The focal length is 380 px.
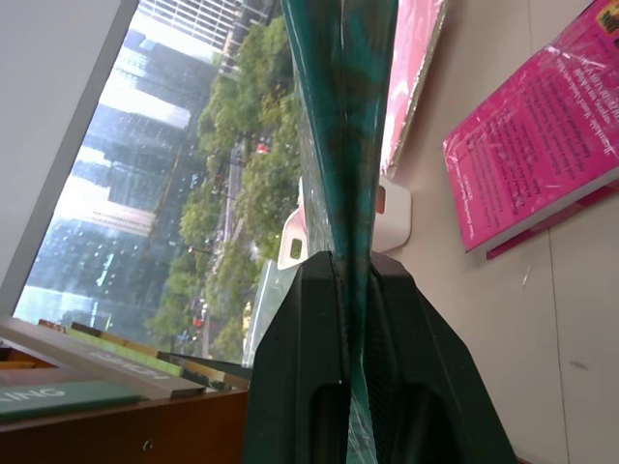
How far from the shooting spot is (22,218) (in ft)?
2.307

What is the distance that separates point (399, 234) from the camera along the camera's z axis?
44.6 centimetres

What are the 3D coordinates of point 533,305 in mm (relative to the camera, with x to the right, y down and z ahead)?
(172, 55, 291)

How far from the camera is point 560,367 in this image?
269 mm

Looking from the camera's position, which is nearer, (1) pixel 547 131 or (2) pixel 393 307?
(2) pixel 393 307

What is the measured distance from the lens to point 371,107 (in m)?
0.067

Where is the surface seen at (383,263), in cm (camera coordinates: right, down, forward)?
(1.5, 0.6, 8.0)

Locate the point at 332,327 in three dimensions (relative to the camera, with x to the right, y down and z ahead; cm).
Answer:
(0.4, 1.6, 6.5)

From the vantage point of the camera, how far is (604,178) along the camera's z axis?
0.222m

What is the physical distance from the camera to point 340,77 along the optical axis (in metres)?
0.065

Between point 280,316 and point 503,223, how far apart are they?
0.272 m

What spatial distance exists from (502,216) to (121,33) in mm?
849

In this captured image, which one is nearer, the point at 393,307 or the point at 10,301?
the point at 393,307

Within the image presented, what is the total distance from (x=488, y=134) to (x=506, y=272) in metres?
0.116

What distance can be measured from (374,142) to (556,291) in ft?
0.901

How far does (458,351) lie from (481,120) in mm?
323

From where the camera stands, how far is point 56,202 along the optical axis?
0.723m

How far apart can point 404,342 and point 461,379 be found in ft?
0.034

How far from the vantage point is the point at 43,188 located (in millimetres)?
718

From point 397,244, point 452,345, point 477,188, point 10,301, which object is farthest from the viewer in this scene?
point 10,301

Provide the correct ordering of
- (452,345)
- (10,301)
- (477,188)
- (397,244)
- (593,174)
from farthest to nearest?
1. (10,301)
2. (397,244)
3. (477,188)
4. (593,174)
5. (452,345)

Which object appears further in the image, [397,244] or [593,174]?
[397,244]

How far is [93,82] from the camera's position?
0.766 metres
